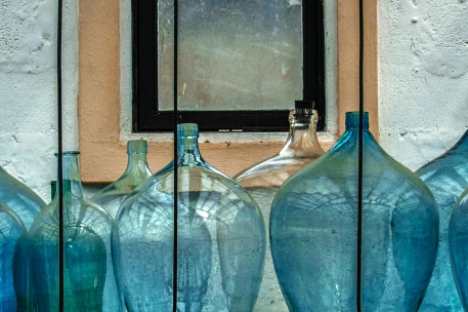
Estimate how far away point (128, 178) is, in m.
4.681
